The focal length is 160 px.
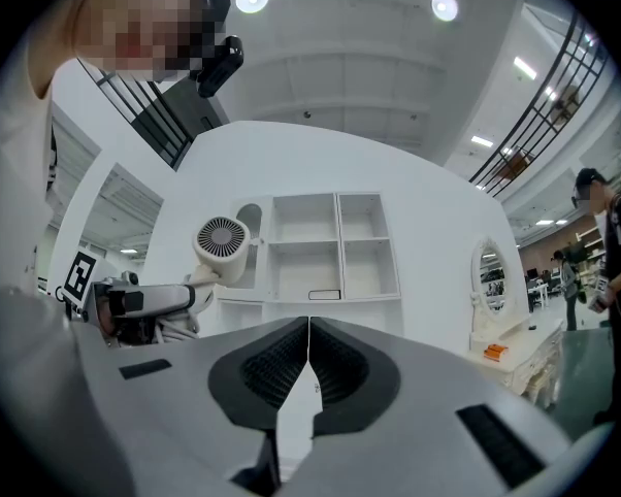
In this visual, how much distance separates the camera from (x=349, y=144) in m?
1.416

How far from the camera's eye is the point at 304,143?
4.818ft

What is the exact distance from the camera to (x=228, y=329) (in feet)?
2.832

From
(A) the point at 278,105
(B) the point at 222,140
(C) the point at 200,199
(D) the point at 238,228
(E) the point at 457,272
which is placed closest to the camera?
(D) the point at 238,228

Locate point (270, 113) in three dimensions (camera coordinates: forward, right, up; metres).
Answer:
(3.479, -1.138, 3.782)

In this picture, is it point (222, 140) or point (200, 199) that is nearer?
point (200, 199)

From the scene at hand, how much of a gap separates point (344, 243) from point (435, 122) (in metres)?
5.203

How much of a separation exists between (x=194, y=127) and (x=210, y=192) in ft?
13.920

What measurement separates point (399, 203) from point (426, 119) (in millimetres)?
4683

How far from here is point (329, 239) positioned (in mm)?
836

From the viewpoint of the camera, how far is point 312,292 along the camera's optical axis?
78.6 centimetres

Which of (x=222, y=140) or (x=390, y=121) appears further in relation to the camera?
(x=390, y=121)

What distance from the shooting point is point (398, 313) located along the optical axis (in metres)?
0.731

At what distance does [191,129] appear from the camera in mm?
3191

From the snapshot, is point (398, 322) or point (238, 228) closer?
point (238, 228)

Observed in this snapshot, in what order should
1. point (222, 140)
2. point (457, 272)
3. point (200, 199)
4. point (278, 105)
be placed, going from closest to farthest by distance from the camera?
1. point (457, 272)
2. point (200, 199)
3. point (222, 140)
4. point (278, 105)

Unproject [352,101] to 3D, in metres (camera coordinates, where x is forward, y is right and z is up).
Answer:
(3.143, 1.109, 3.957)

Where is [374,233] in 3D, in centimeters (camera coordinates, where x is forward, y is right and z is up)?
(103.0, 44.9, 10.3)

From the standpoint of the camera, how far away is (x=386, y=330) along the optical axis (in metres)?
0.877

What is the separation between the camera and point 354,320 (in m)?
0.928

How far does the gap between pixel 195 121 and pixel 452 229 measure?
6174mm

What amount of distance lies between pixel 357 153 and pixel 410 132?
13.913 feet

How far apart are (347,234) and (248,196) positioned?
2.990 ft
